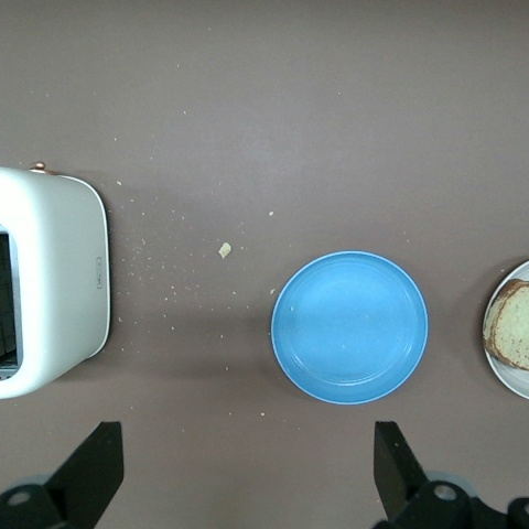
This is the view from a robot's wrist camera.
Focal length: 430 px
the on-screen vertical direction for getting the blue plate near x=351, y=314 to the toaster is up
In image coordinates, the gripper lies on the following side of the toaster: right.
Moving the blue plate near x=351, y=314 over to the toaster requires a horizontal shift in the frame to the left.
